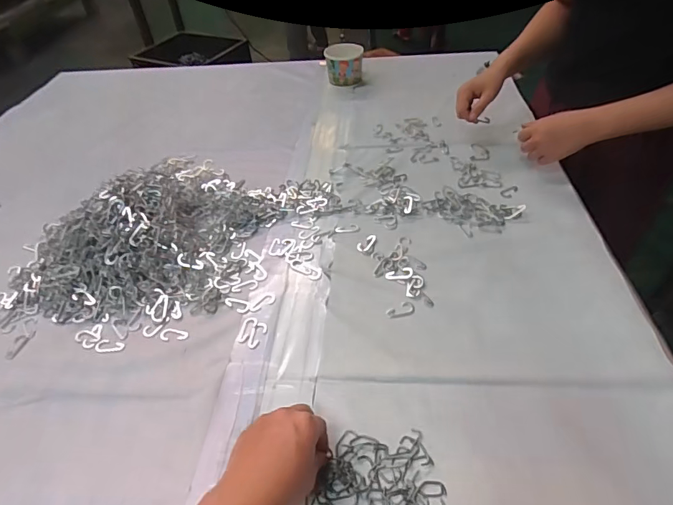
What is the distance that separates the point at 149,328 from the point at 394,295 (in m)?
0.327

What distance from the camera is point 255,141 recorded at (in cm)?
92.8

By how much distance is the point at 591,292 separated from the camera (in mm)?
564

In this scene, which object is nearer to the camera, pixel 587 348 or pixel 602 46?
pixel 587 348

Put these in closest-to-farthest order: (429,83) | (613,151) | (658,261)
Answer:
(613,151), (429,83), (658,261)

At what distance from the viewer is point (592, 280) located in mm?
577

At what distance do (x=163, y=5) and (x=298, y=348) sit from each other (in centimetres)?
233.0

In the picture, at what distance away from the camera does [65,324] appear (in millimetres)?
589

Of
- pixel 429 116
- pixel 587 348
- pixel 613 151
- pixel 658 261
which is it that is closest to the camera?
pixel 587 348

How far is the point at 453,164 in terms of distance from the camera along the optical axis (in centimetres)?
79.1

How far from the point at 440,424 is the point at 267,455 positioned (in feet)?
0.632

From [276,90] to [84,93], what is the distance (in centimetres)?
47.3

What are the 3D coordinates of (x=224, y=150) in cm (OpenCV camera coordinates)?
(-23.4, -21.3, 90.6)

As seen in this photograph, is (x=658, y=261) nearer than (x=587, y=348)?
No

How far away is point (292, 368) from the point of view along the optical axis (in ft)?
1.678

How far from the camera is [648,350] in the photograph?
19.33 inches

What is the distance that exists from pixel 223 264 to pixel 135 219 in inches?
5.57

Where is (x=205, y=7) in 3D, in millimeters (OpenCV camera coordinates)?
(-722, -1356, 2395)

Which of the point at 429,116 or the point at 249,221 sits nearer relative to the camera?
the point at 249,221

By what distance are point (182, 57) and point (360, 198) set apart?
1.249 m

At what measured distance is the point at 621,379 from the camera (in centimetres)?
48.4

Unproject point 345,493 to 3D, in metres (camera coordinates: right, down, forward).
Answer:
(0.008, 0.226, 0.407)

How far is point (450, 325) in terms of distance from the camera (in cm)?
53.9
